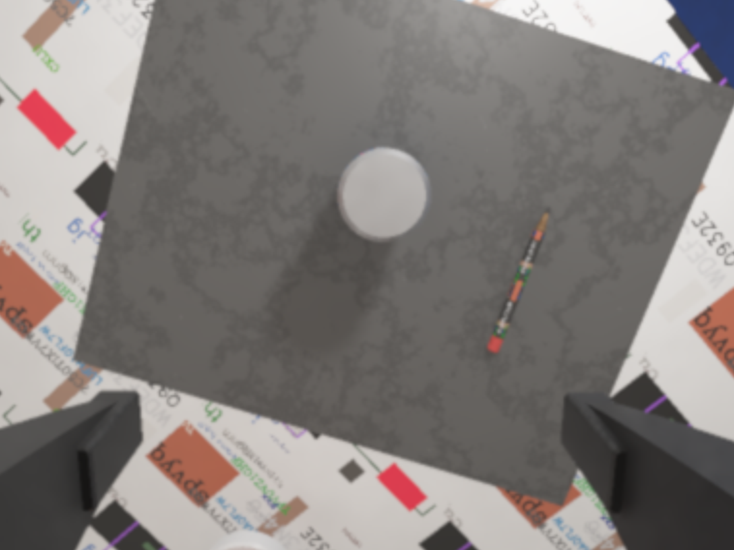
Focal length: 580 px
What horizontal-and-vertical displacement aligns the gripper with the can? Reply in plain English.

Lining the jaws up with the can requires a translation of 0.9 inches to the right and 0.8 inches up.

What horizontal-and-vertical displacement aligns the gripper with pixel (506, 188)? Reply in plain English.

Lining the jaws up with pixel (506, 188) requires a translation of 5.5 inches to the right and 0.6 inches up.

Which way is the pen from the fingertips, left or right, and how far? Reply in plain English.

The off-center distance of the pen from the gripper centerline is 5.9 inches to the right.

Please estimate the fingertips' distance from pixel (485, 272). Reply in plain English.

From the fingertips, the distance to pixel (485, 272) comes to 17.2 inches.

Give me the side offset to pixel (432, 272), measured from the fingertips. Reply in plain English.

Taken left-right from the claw, pixel (432, 272) is located 2.9 inches to the right.

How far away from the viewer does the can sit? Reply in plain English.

The can lies at roughly 16.0 inches from the camera.

